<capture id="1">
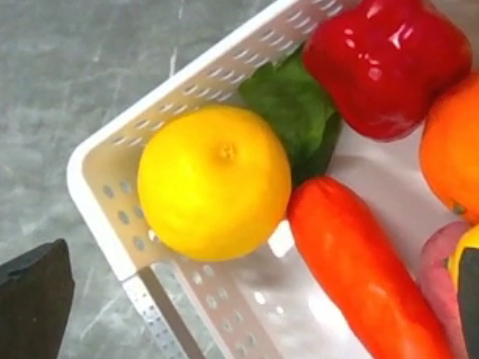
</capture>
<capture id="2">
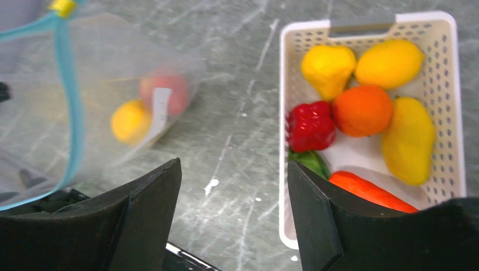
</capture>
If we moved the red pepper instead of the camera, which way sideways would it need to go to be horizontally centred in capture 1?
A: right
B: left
B

